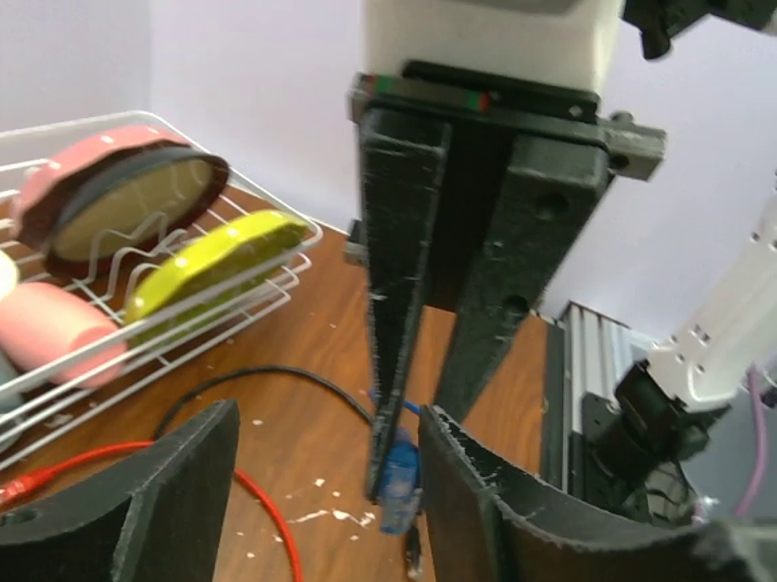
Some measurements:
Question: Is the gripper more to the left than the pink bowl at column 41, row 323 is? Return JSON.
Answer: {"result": false}

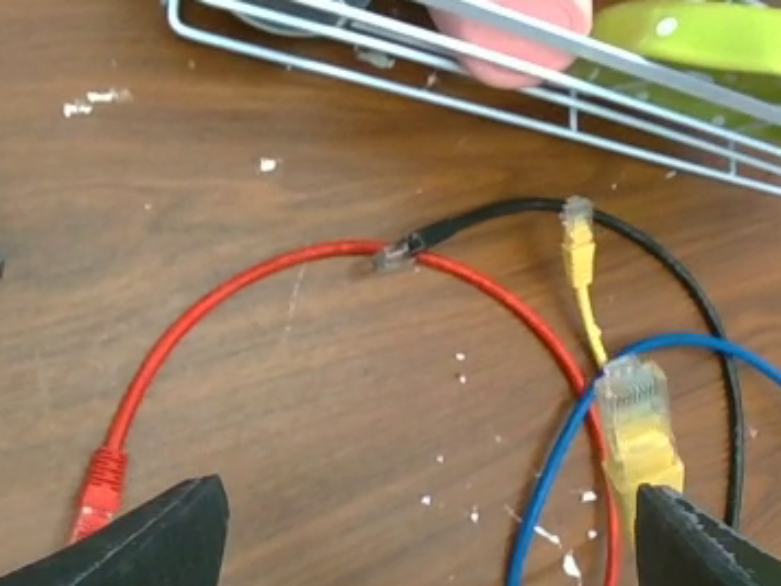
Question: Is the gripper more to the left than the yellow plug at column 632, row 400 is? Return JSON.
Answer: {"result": true}

